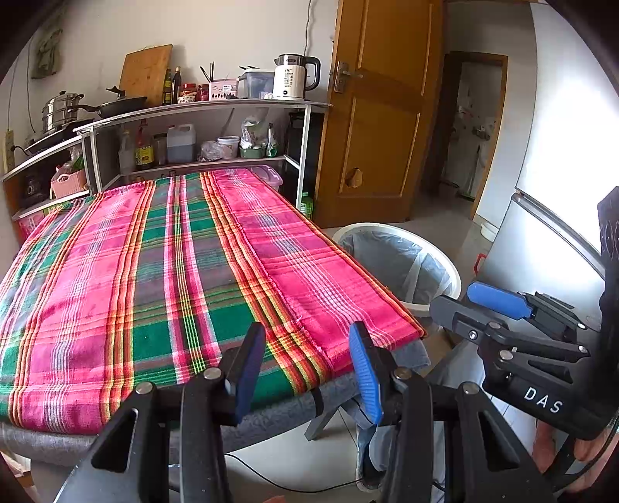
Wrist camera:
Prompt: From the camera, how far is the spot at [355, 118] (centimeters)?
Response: 106.2

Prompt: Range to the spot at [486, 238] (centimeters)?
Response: 178.1

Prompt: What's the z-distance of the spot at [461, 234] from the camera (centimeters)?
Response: 173.2

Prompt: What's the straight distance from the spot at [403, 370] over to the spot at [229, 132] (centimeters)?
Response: 148.9

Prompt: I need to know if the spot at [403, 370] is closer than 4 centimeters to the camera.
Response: No.

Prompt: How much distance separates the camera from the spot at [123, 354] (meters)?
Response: 0.142

